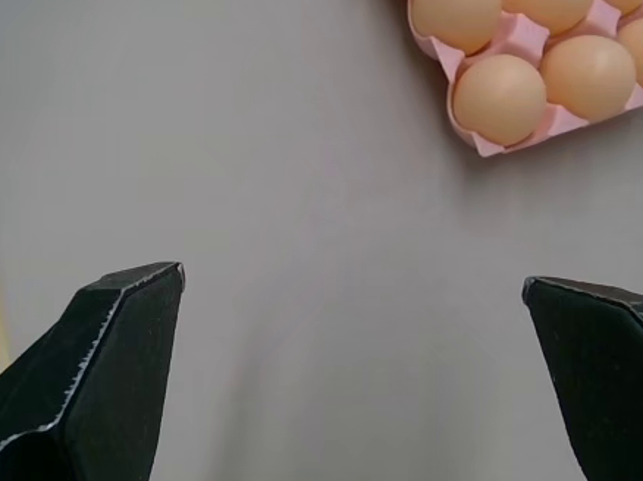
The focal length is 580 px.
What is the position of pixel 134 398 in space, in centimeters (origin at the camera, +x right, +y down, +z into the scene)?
(-2.4, 2.1, 7.5)

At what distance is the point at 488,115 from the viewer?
9.32 inches

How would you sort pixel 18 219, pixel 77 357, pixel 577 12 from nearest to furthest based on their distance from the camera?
pixel 77 357 < pixel 18 219 < pixel 577 12

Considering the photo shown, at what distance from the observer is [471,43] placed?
25.0 cm

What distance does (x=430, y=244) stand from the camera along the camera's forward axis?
24.4 centimetres

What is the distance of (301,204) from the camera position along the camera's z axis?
23.9 cm

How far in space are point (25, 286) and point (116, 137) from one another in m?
0.07

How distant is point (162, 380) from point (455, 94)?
19.5 cm

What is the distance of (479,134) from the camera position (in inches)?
9.47

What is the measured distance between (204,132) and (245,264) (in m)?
0.06

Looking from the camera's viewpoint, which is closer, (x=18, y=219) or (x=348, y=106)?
(x=18, y=219)

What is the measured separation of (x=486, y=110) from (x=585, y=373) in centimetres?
17.0

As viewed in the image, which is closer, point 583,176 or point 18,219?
point 18,219

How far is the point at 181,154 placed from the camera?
237mm

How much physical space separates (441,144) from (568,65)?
64 mm

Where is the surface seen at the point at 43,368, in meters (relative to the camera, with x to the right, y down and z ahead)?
(-0.030, 0.014, 0.062)

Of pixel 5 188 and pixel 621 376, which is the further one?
pixel 5 188

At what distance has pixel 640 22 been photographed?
0.27 metres

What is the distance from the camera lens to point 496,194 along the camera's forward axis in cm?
26.0

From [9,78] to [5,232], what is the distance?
0.218 feet

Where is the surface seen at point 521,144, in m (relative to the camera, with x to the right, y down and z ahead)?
(0.086, -0.041, 0.249)

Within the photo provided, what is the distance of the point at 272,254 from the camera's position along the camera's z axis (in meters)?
0.23

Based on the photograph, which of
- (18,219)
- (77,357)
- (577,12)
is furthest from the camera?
(577,12)
